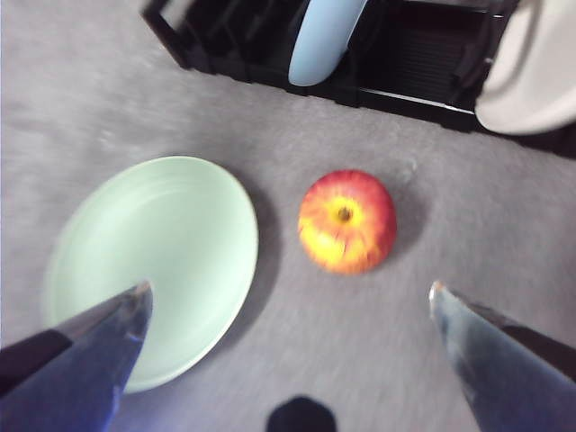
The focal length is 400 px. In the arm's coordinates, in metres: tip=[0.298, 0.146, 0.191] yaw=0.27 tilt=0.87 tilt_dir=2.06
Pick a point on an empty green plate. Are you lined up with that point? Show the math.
Empty green plate: pixel (154, 265)
Where the gripper would land, going straight down: (355, 364)
Error right in the image: about -0.178 m
Error up in the image: about 0.089 m
Image right, in the arm's axes = (cos(yaw), sin(yaw)) = (cos(0.27), sin(0.27)) = (0.964, 0.267)
Image up, in the arm's axes = (-sin(yaw), cos(yaw)) = (-0.267, 0.964)
Move = error right * image right + error up * image up = -0.178 * (0.964, 0.267) + 0.089 * (-0.267, 0.964) = (-0.195, 0.038) m
Target = tip + move = (0.298, 0.146) + (-0.195, 0.038) = (0.103, 0.184) m
Distance to move = sqrt((-0.195)^2 + 0.038^2) = 0.199 m
Lined up (within 0.02 m)? 0.199 >= 0.02, so no
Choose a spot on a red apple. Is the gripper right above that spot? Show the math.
Red apple: pixel (348, 222)
Where the gripper would land, going straight down: (355, 364)
Error right in the image: about 0.007 m
Error up in the image: about 0.080 m
Image right, in the arm's axes = (cos(yaw), sin(yaw)) = (cos(0.27), sin(0.27)) = (0.964, 0.267)
Image up, in the arm's axes = (-sin(yaw), cos(yaw)) = (-0.267, 0.964)
Move = error right * image right + error up * image up = 0.007 * (0.964, 0.267) + 0.080 * (-0.267, 0.964) = (-0.015, 0.079) m
Target = tip + move = (0.298, 0.146) + (-0.015, 0.079) = (0.283, 0.225) m
Distance to move = sqrt((-0.015)^2 + 0.079^2) = 0.080 m
Lined up (within 0.02 m)? 0.080 >= 0.02, so no
